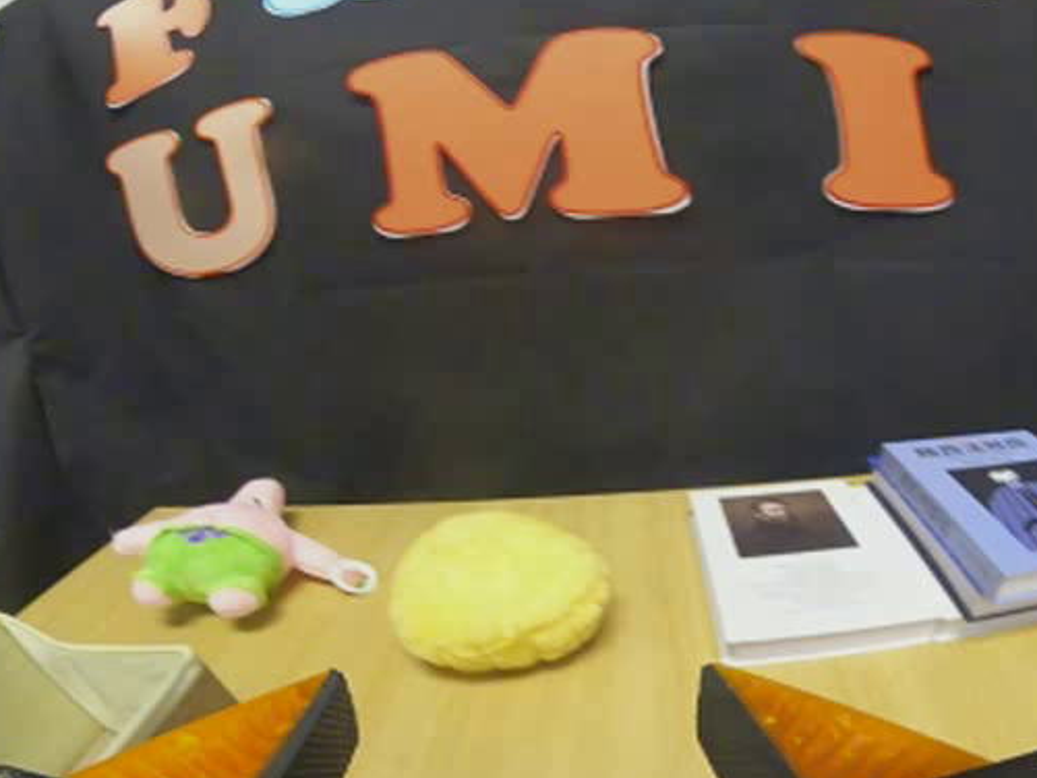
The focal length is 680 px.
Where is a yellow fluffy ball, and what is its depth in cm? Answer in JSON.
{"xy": [497, 580], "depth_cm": 43.5}
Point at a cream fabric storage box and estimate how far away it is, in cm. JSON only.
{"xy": [30, 704], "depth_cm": 32.5}
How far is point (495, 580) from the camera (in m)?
0.43
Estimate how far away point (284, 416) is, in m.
0.87
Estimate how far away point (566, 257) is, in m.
0.71
